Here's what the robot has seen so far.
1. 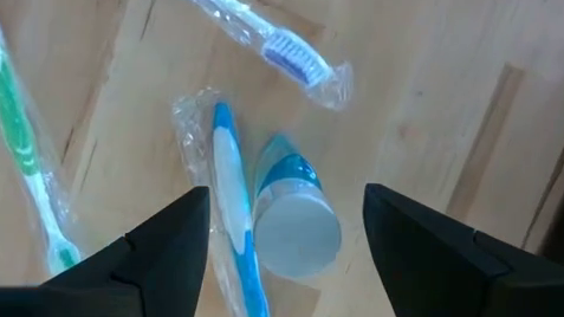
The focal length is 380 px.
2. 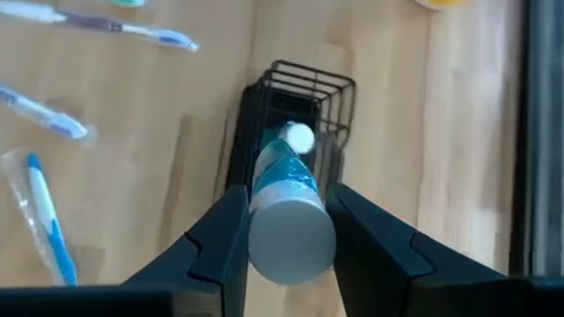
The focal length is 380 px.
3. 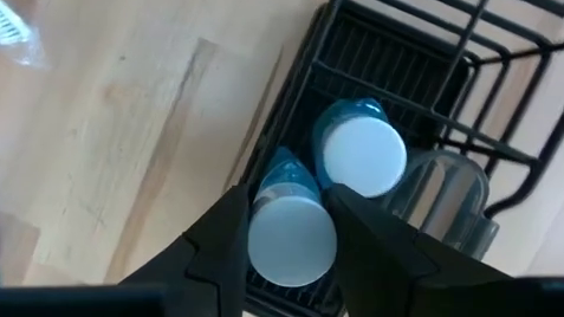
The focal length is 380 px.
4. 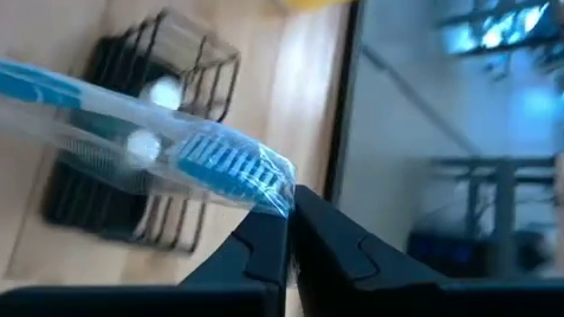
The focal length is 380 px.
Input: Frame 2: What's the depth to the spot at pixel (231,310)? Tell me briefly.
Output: The spot at pixel (231,310) has a depth from the camera of 6.7 centimeters.
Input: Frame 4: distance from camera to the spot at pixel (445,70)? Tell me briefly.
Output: The spot at pixel (445,70) lies at roughly 322.9 centimeters from the camera.
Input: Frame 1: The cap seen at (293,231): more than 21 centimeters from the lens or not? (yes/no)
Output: no
